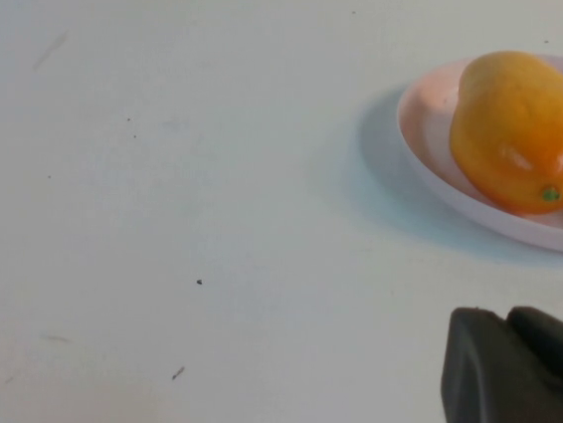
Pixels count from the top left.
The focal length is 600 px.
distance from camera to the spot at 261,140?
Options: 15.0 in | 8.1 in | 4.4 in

15.0 in

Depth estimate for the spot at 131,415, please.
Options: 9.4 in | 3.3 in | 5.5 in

9.4 in

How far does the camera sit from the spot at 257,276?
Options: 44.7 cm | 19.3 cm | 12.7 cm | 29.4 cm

29.4 cm

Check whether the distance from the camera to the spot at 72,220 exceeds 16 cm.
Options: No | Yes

Yes

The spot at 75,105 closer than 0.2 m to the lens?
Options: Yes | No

No

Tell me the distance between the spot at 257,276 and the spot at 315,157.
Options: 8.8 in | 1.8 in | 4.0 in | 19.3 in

4.0 in

